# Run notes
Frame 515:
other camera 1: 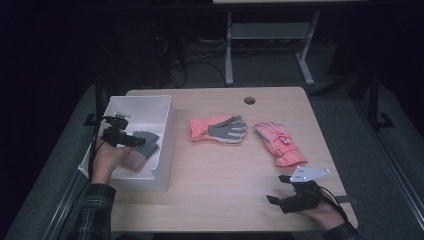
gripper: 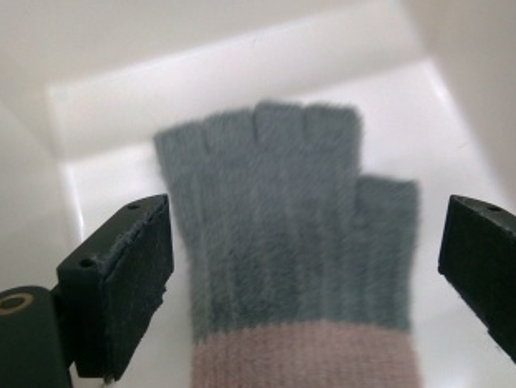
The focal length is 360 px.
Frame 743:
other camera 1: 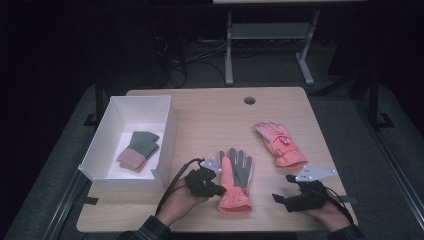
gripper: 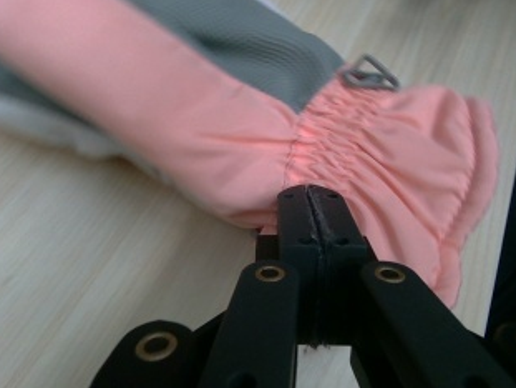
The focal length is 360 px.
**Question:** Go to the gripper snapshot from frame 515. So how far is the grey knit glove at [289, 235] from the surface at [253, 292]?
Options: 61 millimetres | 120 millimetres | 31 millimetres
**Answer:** 31 millimetres

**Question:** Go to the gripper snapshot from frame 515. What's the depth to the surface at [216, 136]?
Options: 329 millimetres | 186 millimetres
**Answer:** 186 millimetres

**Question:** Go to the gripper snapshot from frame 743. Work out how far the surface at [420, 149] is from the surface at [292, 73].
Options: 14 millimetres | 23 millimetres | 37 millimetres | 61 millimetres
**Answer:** 61 millimetres

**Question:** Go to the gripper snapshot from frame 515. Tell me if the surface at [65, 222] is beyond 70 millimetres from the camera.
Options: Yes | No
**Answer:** Yes

